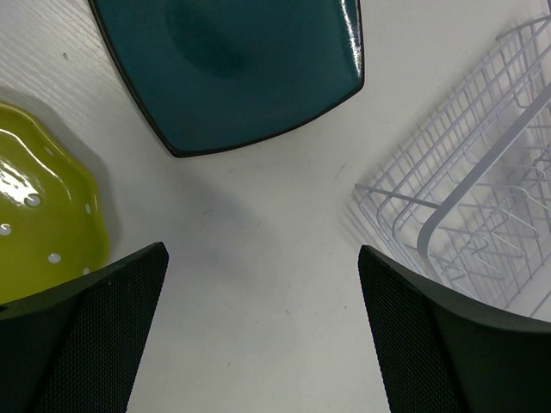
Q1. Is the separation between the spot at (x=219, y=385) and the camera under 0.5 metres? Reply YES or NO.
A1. YES

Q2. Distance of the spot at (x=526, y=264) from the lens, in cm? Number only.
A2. 53

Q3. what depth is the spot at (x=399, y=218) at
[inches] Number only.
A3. 14

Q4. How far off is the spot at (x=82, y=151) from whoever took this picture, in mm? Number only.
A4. 224

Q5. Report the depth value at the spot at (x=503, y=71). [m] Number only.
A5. 0.37

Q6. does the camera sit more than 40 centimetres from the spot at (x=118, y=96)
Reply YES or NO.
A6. NO

